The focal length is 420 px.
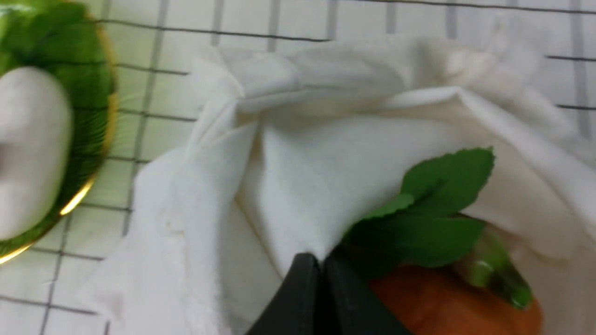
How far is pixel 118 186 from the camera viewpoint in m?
0.312

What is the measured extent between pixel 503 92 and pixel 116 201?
29.5 centimetres

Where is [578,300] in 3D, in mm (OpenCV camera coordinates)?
(185, 86, 278)

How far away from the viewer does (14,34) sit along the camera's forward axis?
292 mm

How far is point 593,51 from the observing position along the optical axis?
32.4cm

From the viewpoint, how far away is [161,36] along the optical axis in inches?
13.07

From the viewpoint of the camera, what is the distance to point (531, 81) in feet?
1.038

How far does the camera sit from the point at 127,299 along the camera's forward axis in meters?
0.290

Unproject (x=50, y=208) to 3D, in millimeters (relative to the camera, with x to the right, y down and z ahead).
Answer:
(-176, 27, 302)

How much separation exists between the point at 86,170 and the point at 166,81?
89 mm

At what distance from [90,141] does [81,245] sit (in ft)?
0.252

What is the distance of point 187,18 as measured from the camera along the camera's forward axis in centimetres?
33.4

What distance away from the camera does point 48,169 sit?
28.5 cm

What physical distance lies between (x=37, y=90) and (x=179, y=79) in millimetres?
95
